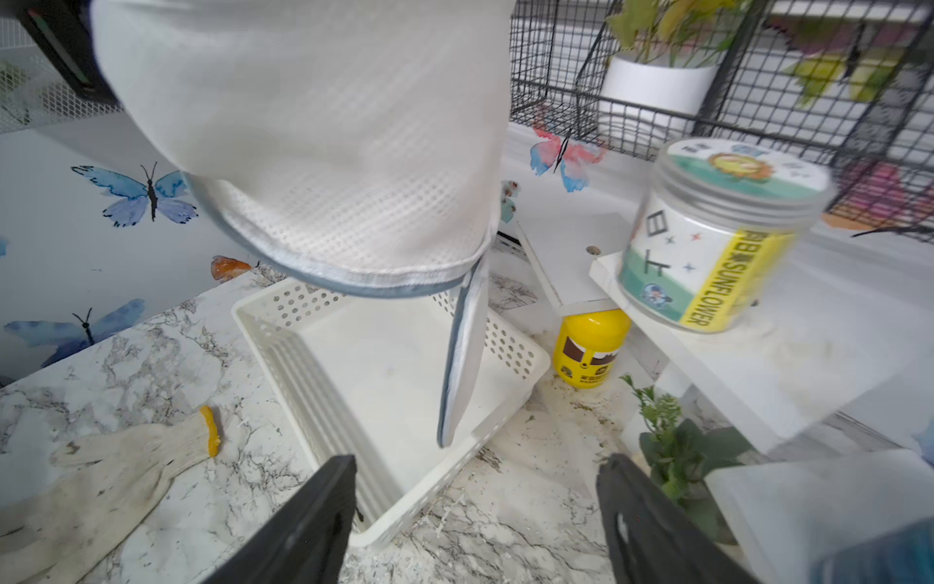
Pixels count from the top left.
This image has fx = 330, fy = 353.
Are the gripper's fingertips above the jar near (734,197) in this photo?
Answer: No.
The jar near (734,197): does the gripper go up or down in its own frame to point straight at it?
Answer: In the gripper frame, pointing straight at the jar near (734,197) requires the gripper to move up.
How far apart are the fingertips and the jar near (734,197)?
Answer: It's 172 millimetres.
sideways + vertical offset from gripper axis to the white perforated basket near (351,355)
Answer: It's 172 millimetres to the left and 200 millimetres down.
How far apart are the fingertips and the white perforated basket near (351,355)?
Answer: It's 411 millimetres.
